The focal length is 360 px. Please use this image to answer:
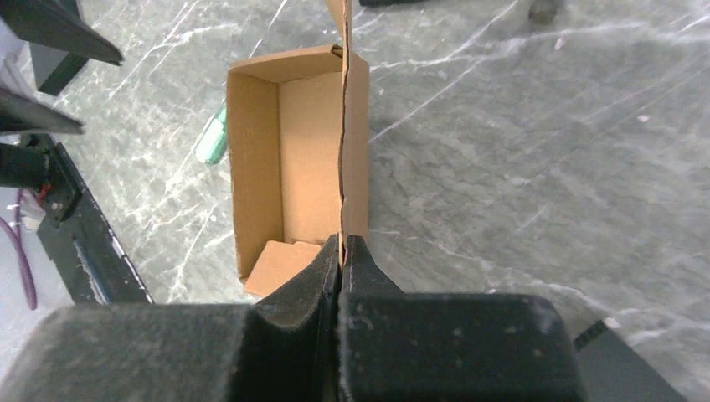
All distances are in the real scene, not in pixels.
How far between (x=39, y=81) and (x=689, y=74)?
79.2 cm

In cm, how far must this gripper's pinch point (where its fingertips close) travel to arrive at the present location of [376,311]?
11.7

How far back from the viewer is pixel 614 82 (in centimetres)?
24.4

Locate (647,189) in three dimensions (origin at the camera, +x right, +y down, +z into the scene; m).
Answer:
(0.183, -0.006, 0.230)

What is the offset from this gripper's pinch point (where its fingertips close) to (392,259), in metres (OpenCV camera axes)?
(0.031, 0.031, 0.152)

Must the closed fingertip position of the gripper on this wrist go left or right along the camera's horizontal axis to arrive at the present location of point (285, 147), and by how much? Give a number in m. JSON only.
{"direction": "left", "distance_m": 0.060}

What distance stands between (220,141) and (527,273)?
0.325 m

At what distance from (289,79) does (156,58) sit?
28.9cm

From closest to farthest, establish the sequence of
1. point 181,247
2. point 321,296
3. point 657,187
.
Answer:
point 321,296 → point 657,187 → point 181,247

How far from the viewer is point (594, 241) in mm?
240

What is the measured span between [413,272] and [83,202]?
493 mm

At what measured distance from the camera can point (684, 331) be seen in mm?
216

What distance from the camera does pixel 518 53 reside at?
273 mm

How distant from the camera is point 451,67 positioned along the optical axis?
0.295 meters

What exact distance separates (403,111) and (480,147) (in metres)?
0.073

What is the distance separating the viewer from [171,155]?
0.438 meters

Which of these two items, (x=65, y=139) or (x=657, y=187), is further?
(x=65, y=139)

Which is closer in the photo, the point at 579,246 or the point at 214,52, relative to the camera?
the point at 579,246

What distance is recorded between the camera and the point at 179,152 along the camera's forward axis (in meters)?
0.432

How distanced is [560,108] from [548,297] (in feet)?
0.437

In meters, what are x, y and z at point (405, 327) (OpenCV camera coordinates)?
(0.004, 0.011, 0.032)

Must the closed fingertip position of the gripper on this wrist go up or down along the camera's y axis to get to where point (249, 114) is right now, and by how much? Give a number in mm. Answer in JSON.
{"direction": "up", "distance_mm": 85}

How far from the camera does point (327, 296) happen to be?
85 mm

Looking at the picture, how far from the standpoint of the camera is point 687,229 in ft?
0.720

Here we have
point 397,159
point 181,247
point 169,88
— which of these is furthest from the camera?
point 169,88

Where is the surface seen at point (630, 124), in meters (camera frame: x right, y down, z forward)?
(0.178, -0.049, 0.237)

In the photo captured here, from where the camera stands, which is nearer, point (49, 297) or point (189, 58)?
point (189, 58)
